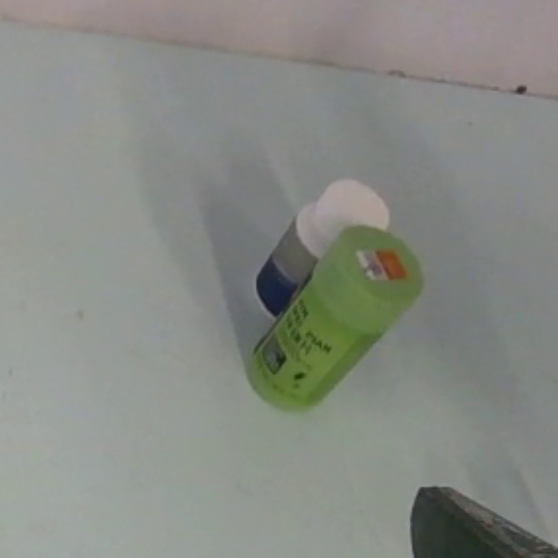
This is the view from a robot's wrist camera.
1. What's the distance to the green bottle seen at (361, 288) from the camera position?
40.4 centimeters
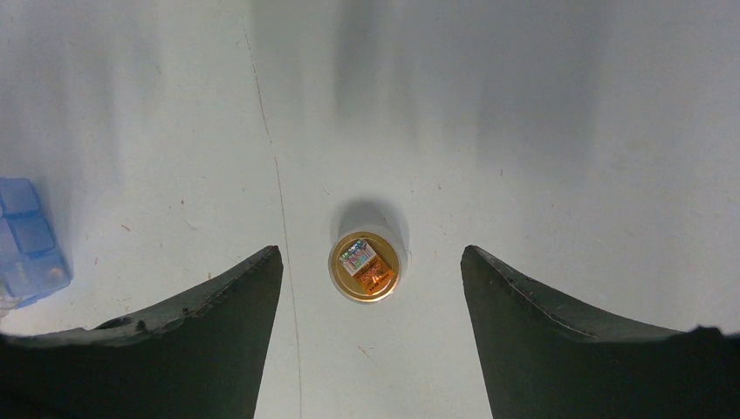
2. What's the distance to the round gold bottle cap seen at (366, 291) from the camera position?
19.2 centimeters
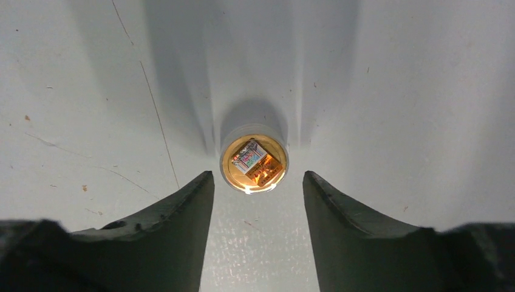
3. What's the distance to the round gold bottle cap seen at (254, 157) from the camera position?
14.5 centimeters
